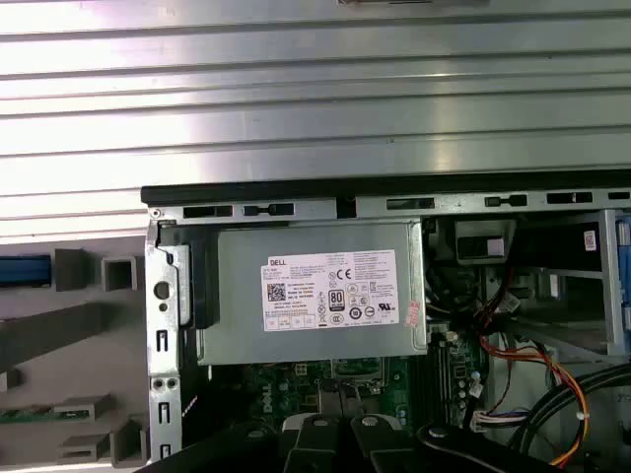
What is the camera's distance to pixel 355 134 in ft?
1.265

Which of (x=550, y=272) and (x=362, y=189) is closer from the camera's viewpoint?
(x=362, y=189)

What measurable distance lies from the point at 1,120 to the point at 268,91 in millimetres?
264

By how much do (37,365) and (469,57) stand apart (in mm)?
516

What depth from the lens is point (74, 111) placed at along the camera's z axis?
380 mm

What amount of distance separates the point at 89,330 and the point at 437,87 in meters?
0.405

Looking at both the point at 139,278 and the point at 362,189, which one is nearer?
the point at 362,189

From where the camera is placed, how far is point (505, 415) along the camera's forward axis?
1.078ft

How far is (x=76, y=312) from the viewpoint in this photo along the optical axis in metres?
0.332

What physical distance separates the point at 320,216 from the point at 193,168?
215mm

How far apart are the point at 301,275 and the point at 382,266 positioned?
46mm

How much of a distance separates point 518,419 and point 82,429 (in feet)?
1.279

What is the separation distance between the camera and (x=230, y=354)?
220mm

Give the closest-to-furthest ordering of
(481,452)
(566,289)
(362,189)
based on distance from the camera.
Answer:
1. (481,452)
2. (362,189)
3. (566,289)

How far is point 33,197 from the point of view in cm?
37.7

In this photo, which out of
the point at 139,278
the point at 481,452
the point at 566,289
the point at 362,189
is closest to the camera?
the point at 481,452

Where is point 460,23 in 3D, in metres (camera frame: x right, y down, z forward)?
(0.147, -0.220, 0.391)

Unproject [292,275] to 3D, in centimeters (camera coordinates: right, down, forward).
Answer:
(-1.3, 2.0, 22.2)

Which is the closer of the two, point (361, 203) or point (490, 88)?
point (361, 203)

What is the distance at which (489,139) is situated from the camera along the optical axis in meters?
0.388

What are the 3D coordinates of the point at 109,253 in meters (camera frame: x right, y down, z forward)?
(-0.197, 0.012, 0.372)

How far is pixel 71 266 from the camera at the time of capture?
0.351 meters

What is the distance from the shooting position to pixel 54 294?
366 millimetres
